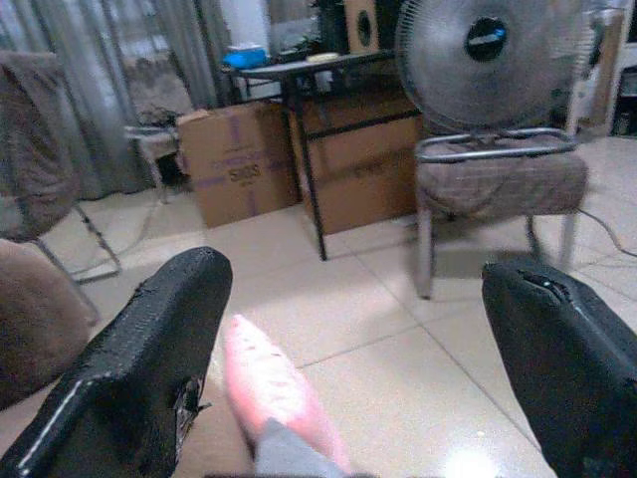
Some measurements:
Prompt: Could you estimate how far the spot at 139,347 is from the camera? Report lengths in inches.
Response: 2.4 in.

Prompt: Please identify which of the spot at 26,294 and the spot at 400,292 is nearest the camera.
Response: The spot at 26,294.

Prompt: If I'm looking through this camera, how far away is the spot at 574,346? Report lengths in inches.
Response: 2.6 in.

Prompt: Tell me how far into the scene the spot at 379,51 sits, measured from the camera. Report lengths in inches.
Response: 48.9 in.

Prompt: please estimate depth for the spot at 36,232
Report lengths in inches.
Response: 47.4 in.

